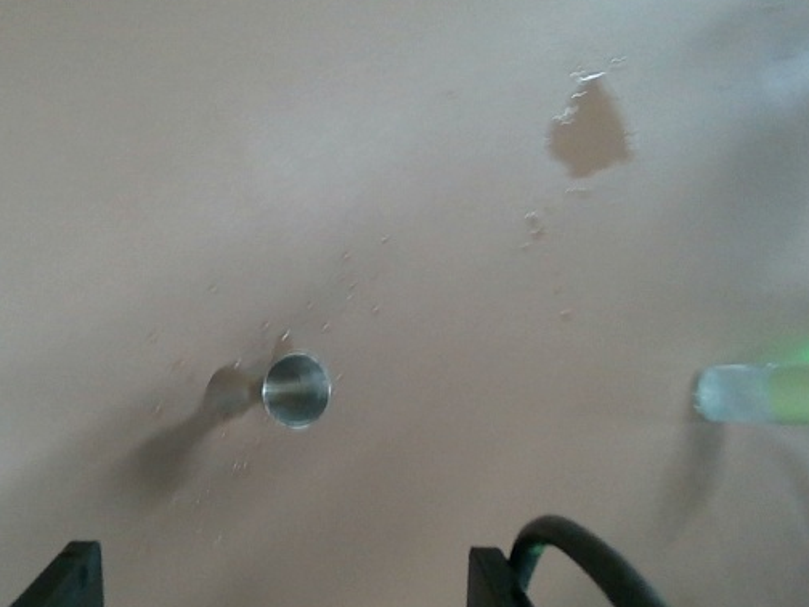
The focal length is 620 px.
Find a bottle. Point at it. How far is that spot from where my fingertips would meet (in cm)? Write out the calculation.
Where the fingertips would meet: at (285, 577), depth ≈ 16.4 cm
Bottle: at (777, 392), depth ≈ 70.4 cm
Ahead = object depth - fingertip depth = 70.4 - 16.4 = 54.0 cm
Right of the fingertips ≈ 52.8 cm
Down from the fingertips ≈ -0.5 cm
Straight-line distance = sqrt(ahead^2 + right^2 + down^2) = sqrt(54.0^2 + 52.8^2 + (-0.5)^2) = 75.5 cm
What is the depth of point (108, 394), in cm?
45.3
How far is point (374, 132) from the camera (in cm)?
58.0
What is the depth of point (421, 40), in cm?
61.3
